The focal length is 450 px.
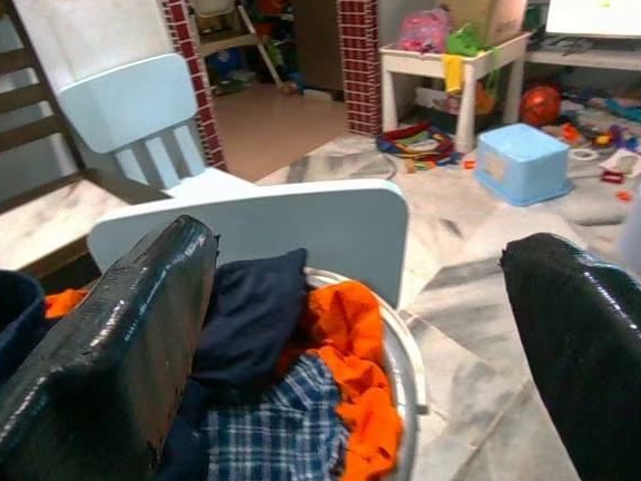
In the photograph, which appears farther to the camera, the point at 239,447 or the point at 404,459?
the point at 239,447

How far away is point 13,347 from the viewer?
0.274 metres

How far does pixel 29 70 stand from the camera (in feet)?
3.542

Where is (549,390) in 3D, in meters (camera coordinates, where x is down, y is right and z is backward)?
(0.028, 0.043, -0.083)

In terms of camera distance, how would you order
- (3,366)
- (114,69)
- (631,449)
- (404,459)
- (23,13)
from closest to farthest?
(631,449) → (3,366) → (404,459) → (23,13) → (114,69)

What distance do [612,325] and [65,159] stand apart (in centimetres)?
136.8

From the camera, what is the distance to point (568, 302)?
0.248 ft

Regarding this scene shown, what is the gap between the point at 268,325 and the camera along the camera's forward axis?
0.397 meters

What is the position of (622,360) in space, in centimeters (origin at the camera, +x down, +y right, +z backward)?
(1.7, 4.3, -6.3)

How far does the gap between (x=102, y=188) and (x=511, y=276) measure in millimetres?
1122

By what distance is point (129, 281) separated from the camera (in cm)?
6.9

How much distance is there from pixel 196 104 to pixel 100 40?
29.5 centimetres

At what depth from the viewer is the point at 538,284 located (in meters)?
0.086

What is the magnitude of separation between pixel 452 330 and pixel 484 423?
25.7cm

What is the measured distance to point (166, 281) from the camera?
0.073 meters

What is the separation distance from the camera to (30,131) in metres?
1.077

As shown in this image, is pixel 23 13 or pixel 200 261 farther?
pixel 23 13

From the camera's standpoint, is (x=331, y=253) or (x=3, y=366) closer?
(x=3, y=366)

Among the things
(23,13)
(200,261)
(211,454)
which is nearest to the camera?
(200,261)

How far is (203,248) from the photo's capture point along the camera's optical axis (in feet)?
0.311

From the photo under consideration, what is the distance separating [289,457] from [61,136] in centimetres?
112.3

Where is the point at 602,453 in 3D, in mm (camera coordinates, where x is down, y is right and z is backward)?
(33, 44, -69)

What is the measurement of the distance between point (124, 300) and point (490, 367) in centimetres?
110.0
